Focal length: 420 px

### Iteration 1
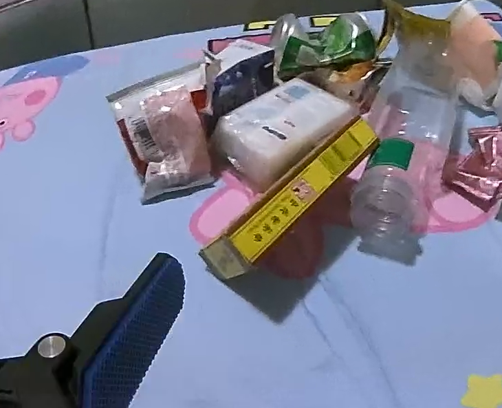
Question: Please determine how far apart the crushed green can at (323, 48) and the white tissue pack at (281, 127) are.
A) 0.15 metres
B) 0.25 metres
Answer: A

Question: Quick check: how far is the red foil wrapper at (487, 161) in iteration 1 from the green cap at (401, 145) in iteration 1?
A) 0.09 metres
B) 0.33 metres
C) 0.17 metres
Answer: A

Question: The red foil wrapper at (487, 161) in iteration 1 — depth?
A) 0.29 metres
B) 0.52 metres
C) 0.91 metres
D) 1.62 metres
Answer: A


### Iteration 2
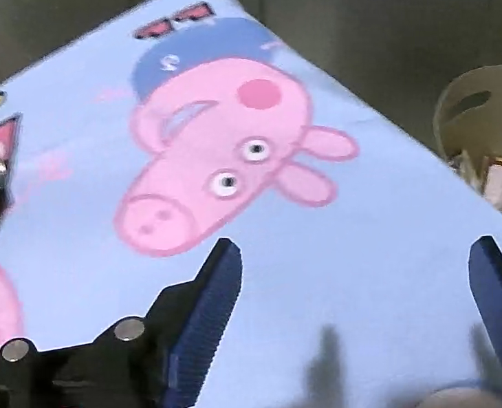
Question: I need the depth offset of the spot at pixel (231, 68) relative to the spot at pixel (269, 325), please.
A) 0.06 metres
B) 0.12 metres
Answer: B

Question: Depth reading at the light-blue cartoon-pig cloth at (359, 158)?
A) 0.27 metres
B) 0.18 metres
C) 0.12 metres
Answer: A


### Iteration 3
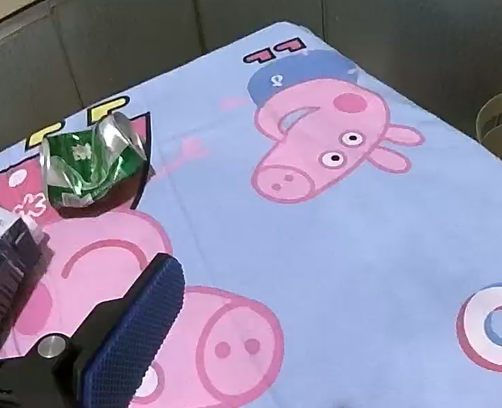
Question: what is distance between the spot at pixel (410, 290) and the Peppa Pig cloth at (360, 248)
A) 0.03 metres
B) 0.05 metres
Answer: B

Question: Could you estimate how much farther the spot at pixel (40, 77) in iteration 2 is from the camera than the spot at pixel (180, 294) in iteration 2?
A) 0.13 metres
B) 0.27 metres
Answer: B

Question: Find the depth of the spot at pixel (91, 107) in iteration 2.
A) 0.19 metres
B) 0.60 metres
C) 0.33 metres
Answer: C

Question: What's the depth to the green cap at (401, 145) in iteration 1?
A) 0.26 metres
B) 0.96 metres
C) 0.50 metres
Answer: A

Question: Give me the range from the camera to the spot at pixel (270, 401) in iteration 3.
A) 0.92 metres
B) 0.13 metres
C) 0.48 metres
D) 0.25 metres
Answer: D

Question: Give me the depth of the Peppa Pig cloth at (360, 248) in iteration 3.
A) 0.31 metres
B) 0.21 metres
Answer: A

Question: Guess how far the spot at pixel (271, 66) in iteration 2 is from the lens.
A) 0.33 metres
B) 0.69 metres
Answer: A

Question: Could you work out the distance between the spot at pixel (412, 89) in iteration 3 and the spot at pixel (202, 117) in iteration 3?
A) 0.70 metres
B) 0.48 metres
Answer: B

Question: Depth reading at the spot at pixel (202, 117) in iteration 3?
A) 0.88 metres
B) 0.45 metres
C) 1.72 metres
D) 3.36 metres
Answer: B

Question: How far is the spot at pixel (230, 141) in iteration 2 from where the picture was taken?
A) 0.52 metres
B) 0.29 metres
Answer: B

